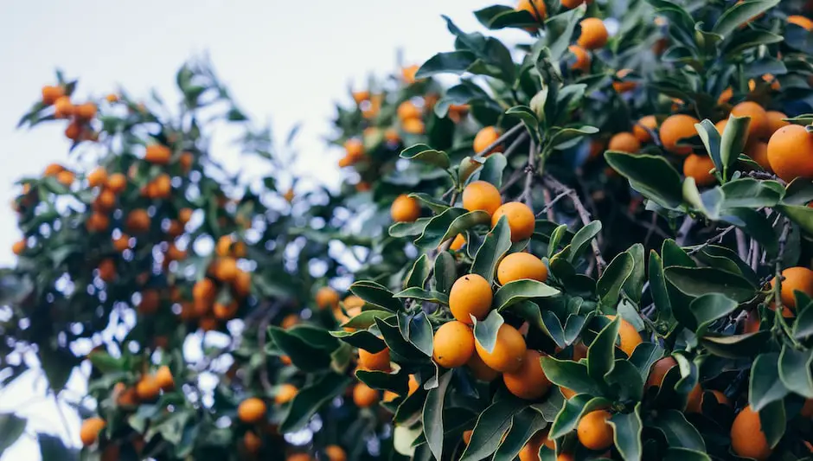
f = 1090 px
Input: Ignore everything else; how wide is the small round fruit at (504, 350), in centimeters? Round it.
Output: It measures about 3 centimeters.
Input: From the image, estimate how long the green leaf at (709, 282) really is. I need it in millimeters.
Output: 56 millimeters end to end.
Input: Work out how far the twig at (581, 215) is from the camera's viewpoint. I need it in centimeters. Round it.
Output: The twig at (581, 215) sits about 77 centimeters away.
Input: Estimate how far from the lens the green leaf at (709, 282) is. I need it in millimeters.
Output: Its depth is about 666 millimeters.
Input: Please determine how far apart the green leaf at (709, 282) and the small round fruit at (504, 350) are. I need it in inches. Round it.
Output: My estimate is 5 inches.
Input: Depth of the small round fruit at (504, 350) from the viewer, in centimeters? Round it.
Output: It's about 67 centimeters away.
